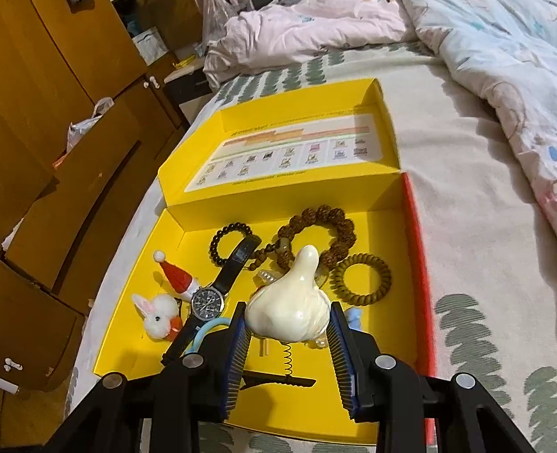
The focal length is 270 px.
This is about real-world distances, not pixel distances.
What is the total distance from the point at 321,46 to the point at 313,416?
857 millimetres

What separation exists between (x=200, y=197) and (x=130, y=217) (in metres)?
0.96

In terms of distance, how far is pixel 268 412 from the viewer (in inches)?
7.97

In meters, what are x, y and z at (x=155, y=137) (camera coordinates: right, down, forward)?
(-0.727, -0.531, 1.450)

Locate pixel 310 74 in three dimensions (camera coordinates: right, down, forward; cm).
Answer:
(7.9, -38.9, 62.3)

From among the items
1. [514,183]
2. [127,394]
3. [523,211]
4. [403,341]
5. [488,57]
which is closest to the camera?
[127,394]

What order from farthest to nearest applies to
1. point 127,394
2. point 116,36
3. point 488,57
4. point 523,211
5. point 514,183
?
point 116,36 > point 488,57 > point 514,183 > point 523,211 > point 127,394

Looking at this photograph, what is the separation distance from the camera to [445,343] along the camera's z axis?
0.19m

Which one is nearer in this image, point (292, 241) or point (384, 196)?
point (384, 196)

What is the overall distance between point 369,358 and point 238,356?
45 millimetres

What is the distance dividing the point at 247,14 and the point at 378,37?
1.430 ft

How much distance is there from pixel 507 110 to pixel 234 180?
42.2 centimetres

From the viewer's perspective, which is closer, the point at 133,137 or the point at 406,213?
the point at 406,213

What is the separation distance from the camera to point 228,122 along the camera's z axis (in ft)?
1.82

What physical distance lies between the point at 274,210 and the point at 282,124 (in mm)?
229

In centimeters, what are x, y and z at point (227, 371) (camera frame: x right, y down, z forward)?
(-1.6, 4.4, 7.6)

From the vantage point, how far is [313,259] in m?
0.11

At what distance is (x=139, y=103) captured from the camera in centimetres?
131.6

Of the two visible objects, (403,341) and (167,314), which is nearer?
(403,341)

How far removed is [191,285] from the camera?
311 millimetres

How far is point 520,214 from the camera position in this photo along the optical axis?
232mm

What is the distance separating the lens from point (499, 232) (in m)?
0.24

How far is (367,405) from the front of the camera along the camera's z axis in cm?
6.1
